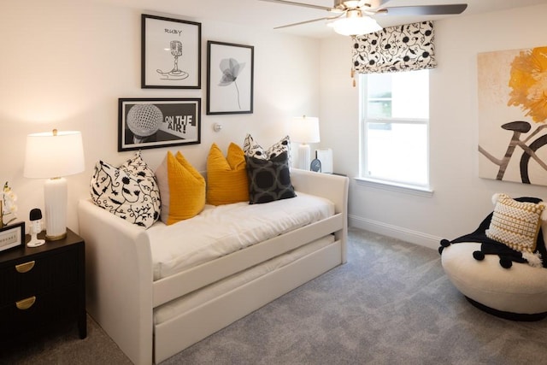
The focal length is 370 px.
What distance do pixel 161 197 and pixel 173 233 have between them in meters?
0.46

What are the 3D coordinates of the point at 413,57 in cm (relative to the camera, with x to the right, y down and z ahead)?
(141, -126, 371)

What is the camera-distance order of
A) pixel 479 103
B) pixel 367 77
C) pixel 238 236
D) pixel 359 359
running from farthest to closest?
pixel 367 77
pixel 479 103
pixel 238 236
pixel 359 359

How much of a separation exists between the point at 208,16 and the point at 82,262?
7.56ft

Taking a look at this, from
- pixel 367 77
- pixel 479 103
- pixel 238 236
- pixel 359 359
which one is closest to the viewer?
pixel 359 359

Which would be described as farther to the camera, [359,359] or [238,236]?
[238,236]

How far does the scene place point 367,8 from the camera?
81.9 inches

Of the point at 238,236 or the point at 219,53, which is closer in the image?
the point at 238,236

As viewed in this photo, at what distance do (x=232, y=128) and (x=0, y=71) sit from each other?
194 centimetres

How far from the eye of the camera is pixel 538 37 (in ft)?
9.85

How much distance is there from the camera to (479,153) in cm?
342

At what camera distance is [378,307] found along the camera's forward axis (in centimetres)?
273

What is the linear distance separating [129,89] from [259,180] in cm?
134

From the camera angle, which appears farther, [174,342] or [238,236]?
[238,236]

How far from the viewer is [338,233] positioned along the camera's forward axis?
3.49 m

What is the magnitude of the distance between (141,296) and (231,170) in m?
1.63

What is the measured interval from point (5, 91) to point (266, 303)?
2.29m

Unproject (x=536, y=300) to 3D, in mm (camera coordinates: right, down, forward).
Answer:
(1733, 778, 2426)

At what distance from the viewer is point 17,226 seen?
217 centimetres

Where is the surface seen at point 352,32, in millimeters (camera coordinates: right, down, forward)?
(449, -849, 2088)

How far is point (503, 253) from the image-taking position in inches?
102

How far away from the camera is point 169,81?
10.5 feet

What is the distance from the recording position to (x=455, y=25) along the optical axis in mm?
3469
